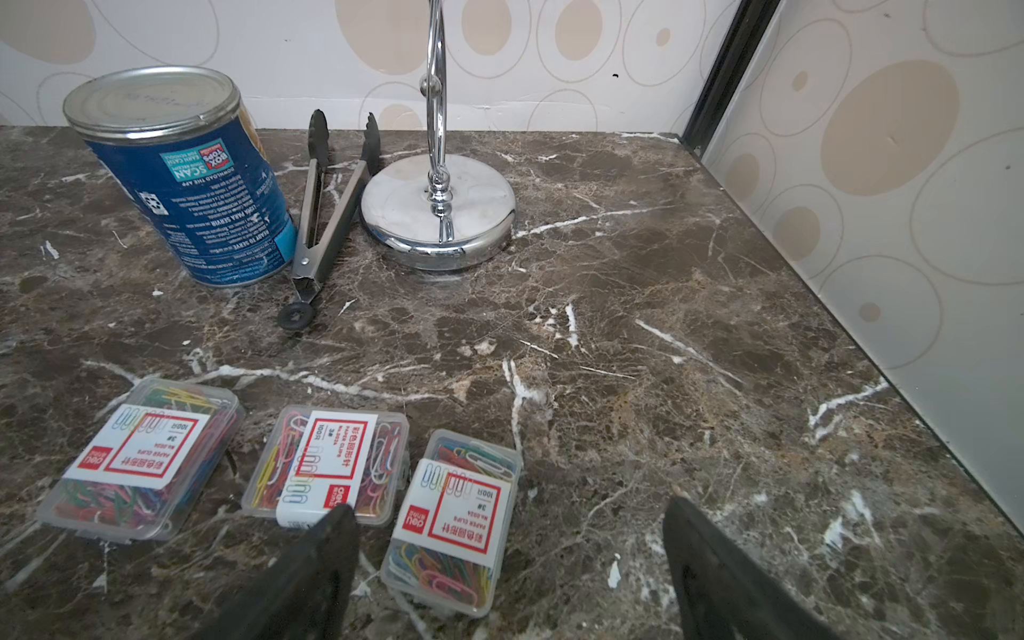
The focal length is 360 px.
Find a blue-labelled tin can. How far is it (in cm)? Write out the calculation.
Position in the image: (161, 121)
Edge pixels: (140, 209), (250, 120)
Span in pixels = √((250 − 140)² + (209 − 120)²) = 141 px
Physical span ≈ 8.3 cm
Distance = focal length × physical span ÷ span in pixels = 360 × 8.3 ÷ 141 = 21.2 cm
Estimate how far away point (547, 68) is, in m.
0.458
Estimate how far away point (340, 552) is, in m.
0.088
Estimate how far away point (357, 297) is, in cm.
27.8
